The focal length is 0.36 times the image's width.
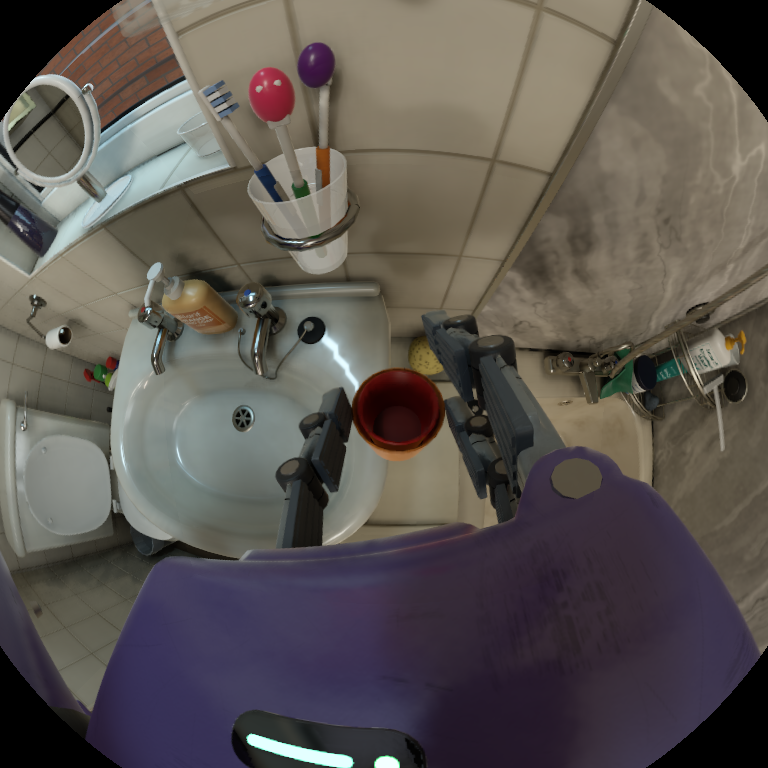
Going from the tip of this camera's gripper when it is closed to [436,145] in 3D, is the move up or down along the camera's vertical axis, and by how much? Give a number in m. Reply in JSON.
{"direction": "up", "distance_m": 0.209}

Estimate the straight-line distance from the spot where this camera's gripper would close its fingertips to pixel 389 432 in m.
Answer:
0.053

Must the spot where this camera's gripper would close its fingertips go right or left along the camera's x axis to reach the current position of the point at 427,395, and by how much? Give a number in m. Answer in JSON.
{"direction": "right", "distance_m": 0.022}

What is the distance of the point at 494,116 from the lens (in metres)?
0.133

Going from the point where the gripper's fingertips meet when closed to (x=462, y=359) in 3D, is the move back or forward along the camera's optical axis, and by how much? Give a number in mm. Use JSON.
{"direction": "back", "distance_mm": 59}

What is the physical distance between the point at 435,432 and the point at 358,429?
44 millimetres

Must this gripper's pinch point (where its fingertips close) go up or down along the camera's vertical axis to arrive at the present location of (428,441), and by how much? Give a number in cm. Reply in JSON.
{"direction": "down", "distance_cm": 2.2}

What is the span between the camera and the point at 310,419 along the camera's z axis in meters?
0.135

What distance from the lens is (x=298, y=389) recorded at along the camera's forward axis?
44.9 cm

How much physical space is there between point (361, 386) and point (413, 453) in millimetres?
51

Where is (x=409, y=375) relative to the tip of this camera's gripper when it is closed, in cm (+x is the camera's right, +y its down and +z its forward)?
(1.1, -1.6, 2.6)

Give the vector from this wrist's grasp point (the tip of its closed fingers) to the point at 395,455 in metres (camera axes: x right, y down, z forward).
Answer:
(0.002, 0.031, 0.014)

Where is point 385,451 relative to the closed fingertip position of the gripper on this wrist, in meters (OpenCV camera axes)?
(-0.004, 0.027, 0.006)

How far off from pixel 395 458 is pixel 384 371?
0.056 meters

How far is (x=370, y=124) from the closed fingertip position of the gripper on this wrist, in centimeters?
21.4

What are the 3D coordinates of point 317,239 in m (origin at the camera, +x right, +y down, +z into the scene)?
(-0.047, -0.103, 0.178)

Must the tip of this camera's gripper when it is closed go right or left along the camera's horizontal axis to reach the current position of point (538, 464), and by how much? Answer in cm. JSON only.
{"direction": "right", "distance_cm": 1.8}

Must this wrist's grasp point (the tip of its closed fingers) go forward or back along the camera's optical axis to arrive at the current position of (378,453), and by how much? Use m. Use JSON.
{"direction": "forward", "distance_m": 0.032}

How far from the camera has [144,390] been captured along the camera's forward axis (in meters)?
0.402

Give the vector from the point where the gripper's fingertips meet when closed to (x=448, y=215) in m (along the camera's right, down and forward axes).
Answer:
(0.064, -0.190, 0.110)
